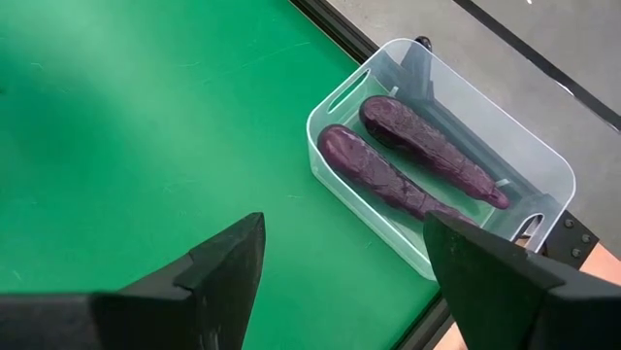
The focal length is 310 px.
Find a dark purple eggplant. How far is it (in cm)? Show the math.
Location: (400, 129)
Edges: (362, 104), (501, 191)
Span in pixels = √((501 - 362)² + (191 - 104)²) = 164 px
Actual span ≈ 15.7 cm
Depth = focal length × actual span / span in pixels = 310 × 15.7 / 164 = 29.7 cm
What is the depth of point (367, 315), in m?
0.285
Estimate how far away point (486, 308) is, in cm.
7.3
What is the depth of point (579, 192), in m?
1.235
